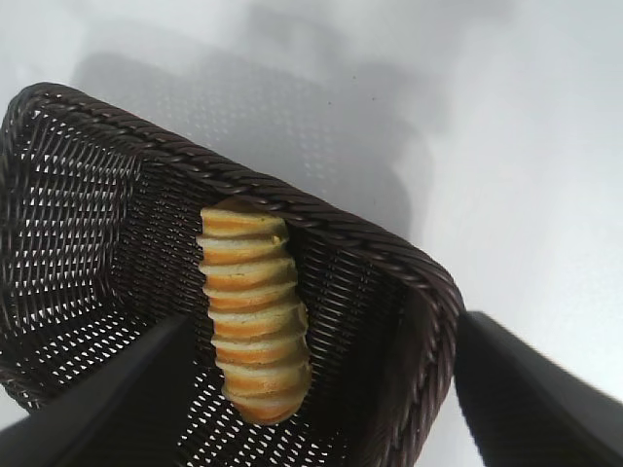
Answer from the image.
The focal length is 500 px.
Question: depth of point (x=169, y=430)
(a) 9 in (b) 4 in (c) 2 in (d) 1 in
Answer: b

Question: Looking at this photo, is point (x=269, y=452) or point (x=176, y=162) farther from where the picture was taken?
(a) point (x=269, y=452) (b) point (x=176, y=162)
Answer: a

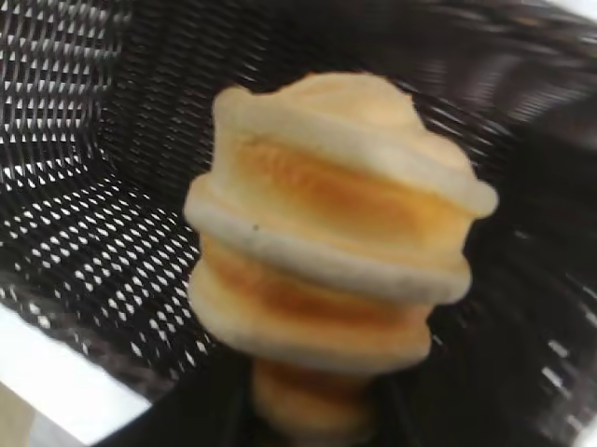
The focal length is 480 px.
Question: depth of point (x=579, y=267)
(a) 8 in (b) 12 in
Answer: a

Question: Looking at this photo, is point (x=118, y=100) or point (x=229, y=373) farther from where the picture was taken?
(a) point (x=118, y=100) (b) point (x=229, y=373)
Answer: a

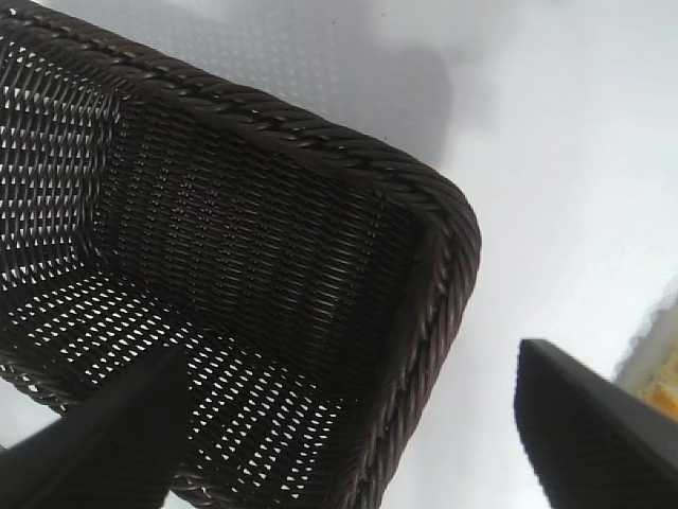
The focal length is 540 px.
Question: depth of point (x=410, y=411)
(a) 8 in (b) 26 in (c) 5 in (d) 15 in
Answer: a

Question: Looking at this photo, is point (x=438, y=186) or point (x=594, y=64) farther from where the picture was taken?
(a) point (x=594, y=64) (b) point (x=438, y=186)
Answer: a

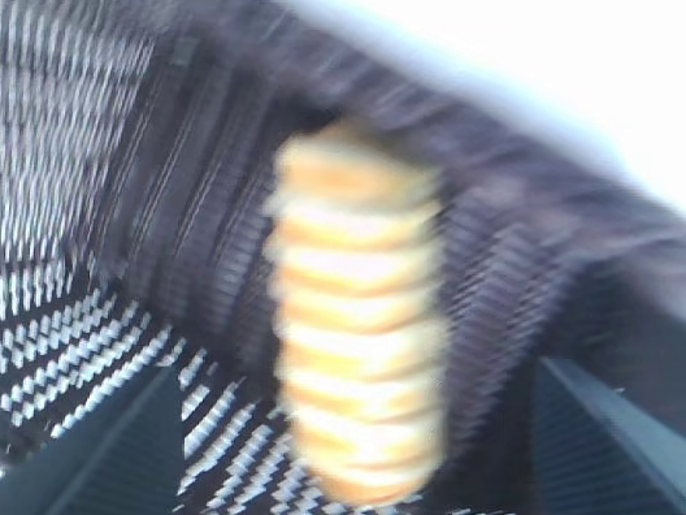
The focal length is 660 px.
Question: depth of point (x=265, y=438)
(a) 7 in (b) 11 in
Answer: b

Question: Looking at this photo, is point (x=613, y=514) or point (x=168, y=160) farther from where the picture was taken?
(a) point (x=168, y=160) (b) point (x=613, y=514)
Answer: a

